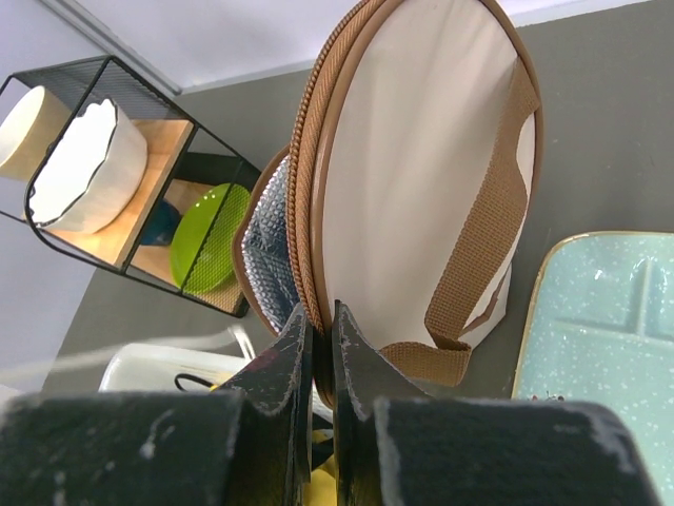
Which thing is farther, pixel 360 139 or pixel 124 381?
pixel 124 381

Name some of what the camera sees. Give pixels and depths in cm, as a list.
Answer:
- tray (600, 317): 28.7 cm

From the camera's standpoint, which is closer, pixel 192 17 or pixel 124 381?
pixel 124 381

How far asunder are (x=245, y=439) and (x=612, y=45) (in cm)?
46.9

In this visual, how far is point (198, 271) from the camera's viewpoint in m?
0.441

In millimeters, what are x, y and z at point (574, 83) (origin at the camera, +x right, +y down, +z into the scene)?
(218, -158, 375)

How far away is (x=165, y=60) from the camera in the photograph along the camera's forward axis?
0.769 metres

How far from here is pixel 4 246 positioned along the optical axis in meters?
0.660

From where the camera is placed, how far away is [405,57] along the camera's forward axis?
0.447 ft

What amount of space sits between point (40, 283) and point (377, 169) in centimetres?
77.7

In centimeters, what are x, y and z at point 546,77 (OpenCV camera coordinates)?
(20.1, -17.2, 39.3)

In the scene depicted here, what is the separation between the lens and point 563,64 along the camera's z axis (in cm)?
38.8

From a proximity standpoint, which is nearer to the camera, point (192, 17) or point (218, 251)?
point (218, 251)

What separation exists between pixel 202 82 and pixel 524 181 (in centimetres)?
75.0

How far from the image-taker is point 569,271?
0.300m

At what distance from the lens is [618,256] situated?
0.288 m

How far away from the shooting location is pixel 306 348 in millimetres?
103

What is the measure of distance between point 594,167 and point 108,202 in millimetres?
422
